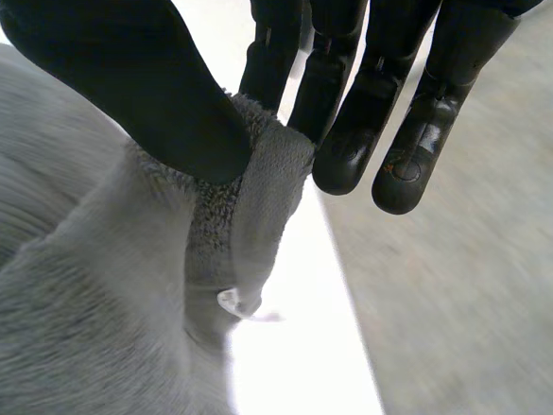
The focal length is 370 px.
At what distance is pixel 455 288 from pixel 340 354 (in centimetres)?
21.9

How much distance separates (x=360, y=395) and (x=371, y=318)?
0.149 m

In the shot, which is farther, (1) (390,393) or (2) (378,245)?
(2) (378,245)

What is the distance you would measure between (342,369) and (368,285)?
19.6cm

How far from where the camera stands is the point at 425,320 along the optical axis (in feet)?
1.900

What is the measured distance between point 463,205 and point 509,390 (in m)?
0.284

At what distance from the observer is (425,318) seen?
1.904 ft

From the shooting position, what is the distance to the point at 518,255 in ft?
1.807

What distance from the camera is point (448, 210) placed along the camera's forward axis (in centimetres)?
63.7

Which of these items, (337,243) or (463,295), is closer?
(463,295)

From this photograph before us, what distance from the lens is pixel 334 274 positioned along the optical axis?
0.636 m

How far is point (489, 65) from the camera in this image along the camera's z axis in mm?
724

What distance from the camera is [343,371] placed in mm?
488

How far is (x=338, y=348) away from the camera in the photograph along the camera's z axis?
0.508 m

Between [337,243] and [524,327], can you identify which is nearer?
[524,327]

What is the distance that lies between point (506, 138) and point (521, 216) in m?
0.151

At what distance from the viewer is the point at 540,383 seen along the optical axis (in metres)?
0.475

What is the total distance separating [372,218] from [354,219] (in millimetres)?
38

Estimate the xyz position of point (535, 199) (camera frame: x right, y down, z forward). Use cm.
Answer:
(40.6, -1.2, 57.2)

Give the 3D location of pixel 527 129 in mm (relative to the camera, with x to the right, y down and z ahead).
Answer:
(433, -133, 627)

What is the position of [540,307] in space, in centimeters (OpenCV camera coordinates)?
(36.8, 14.0, 50.9)
